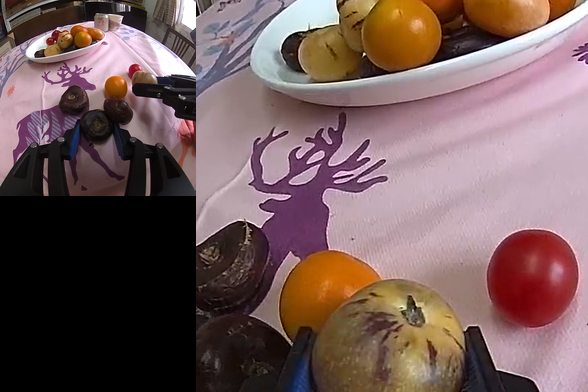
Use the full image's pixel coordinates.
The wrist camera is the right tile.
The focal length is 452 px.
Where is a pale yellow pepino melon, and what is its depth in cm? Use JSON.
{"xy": [389, 357], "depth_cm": 9.6}
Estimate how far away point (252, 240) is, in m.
0.187
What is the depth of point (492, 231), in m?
0.171
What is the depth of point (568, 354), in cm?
12.9
